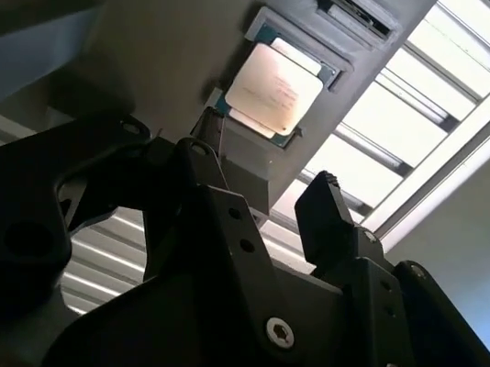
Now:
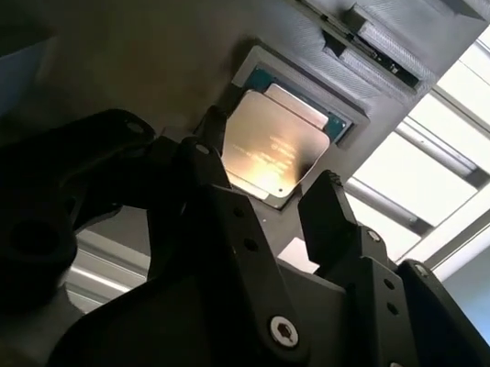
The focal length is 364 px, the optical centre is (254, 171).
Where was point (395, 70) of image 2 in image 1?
[372, 22]
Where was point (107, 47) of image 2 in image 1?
[145, 11]
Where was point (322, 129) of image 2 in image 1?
[316, 75]
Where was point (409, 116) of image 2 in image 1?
[387, 67]
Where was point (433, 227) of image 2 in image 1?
[413, 168]
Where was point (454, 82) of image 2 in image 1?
[424, 40]
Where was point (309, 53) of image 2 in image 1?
[305, 14]
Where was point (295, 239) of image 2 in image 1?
[296, 180]
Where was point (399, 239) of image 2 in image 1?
[384, 180]
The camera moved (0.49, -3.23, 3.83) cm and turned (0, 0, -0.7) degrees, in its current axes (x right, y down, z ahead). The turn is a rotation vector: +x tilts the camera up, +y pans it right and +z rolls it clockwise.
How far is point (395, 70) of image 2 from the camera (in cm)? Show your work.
Same point in image 1: (372, 22)
Lens distortion: small
With the camera's turn undone = (372, 22) rotated by (0, 0, 0.7) degrees = (374, 23)
Parallax in y = 23 - 70 = -47 px
Pixels from centre = 23 - 171 = -148 px
Depth = (focal length * move down - pixels from centre * move ahead) / parallax = (364 * (-3.23) - (-148) * 3.83) / (-47) = (-1175.72 - (-566.84)) / (-47) = -608.88 / (-47) = 13.0 cm
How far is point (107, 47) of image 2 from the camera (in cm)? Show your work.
Same point in image 1: (145, 11)
Lens distortion: small
With the camera's turn undone = (145, 11) rotated by (0, 0, 0.7) degrees = (147, 10)
Parallax in x = 147 - 107 = 40 px
Pixels from centre = 147 - 254 = -107 px
Depth = (focal length * move right - pixels from centre * move ahead) / parallax = (364 * 0.49 - (-107) * 3.83) / 40 = (178.36 - (-409.81)) / 40 = 588.17 / 40 = 14.7 cm
